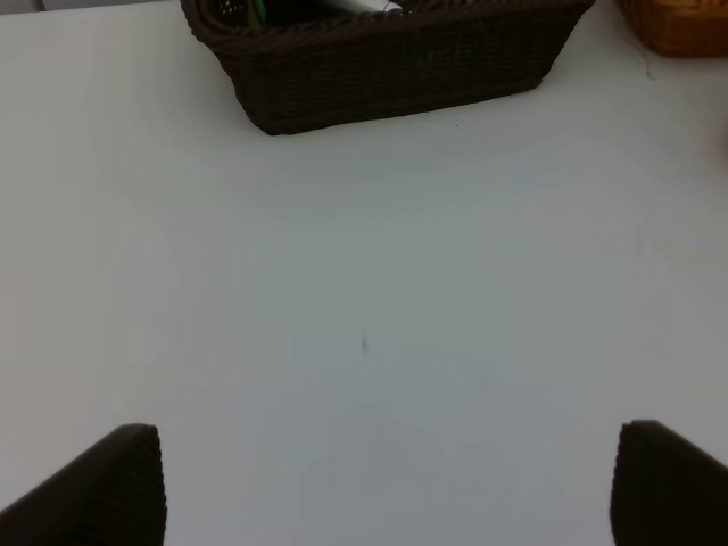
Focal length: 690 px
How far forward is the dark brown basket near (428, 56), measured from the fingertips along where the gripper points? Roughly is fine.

41 centimetres

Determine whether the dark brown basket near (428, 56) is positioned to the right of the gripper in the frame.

yes

